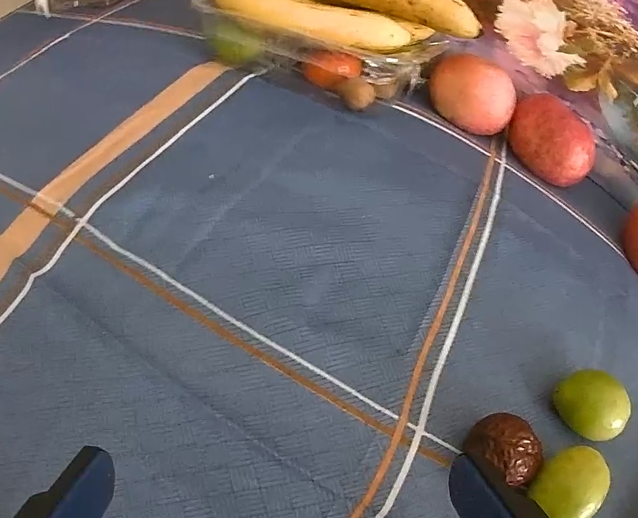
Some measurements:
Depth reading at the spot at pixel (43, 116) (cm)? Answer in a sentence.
Along the camera's viewing axis, the spot at pixel (43, 116) is 23.8 centimetres out.
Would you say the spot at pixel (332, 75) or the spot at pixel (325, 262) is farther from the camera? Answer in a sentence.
As for the spot at pixel (332, 75) and the spot at pixel (325, 262), the farther away is the spot at pixel (332, 75).
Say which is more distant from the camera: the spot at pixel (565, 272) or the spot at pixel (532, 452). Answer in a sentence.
Of the spot at pixel (565, 272) and the spot at pixel (532, 452), the one farther from the camera is the spot at pixel (565, 272).
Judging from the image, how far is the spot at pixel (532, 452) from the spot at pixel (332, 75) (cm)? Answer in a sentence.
Measured point to point, the spot at pixel (532, 452) and the spot at pixel (332, 75) are 26.6 centimetres apart.
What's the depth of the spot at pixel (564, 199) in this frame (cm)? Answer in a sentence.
Looking through the camera, the spot at pixel (564, 199) is about 29.1 centimetres away.
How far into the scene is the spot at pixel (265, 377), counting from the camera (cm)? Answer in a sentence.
The distance between the lens and the spot at pixel (265, 377) is 16.7 centimetres.
